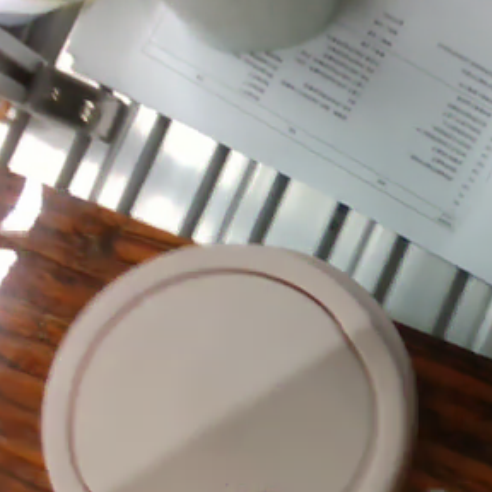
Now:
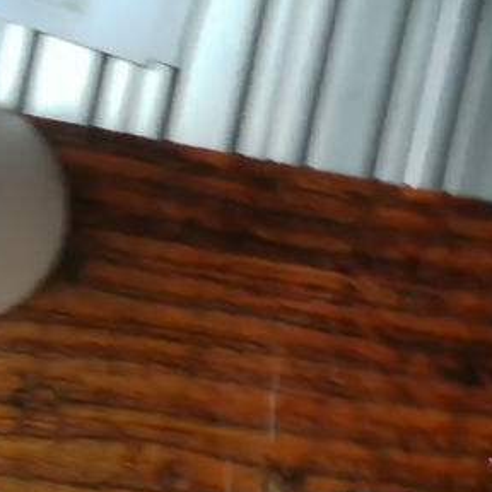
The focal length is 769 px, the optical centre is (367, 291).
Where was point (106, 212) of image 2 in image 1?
[437, 424]
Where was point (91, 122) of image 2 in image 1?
[440, 333]
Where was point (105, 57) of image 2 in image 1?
[465, 275]
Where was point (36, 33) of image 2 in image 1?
[405, 240]
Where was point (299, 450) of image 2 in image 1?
out of view
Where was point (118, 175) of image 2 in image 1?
[456, 390]
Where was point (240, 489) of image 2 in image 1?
out of view
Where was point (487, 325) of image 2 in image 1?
out of view
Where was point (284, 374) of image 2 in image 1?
out of view
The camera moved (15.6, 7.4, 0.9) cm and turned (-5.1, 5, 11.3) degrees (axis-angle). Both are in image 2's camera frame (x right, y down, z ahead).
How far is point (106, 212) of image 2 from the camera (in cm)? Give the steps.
Same point in image 1: (437, 424)
Lens distortion: small
Corrected for the turn = (437, 424) rotated by (5.1, -5, -11.3) degrees = (387, 345)
Shift in x = 387 - 106 = 281 px
Pixels from centre = 387 - 367 = 20 px
Depth = (focal length * move right - pixels from centre * move ahead) / shift = (769 * 15.6 - 20 * 0.9) / 281 = (11996.4 - 18) / 281 = 11978.4 / 281 = 42.6 cm
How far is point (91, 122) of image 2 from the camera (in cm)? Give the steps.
Same point in image 1: (440, 333)
Lens distortion: small
Corrected for the turn = (440, 333) rotated by (5.1, -5, -11.3) degrees = (373, 256)
Shift in x = 373 - 91 = 282 px
Pixels from centre = 373 - 367 = 6 px
Depth = (focal length * move right - pixels from centre * move ahead) / shift = (769 * 15.6 - 6 * 0.9) / 282 = (11996.4 - 5.4) / 282 = 11991 / 282 = 42.5 cm
